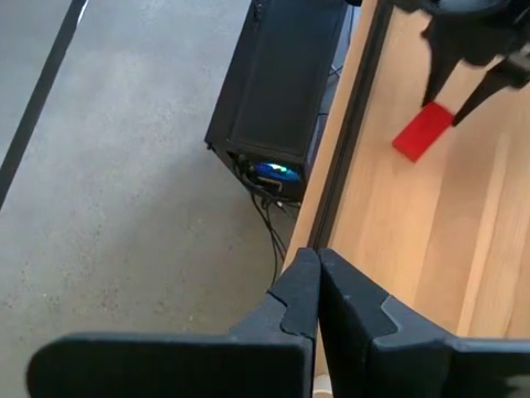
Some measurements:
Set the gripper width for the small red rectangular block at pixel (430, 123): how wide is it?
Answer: 3.1 centimeters
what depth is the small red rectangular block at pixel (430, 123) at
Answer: 36.7 centimeters
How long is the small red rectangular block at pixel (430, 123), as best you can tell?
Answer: 6.0 centimeters
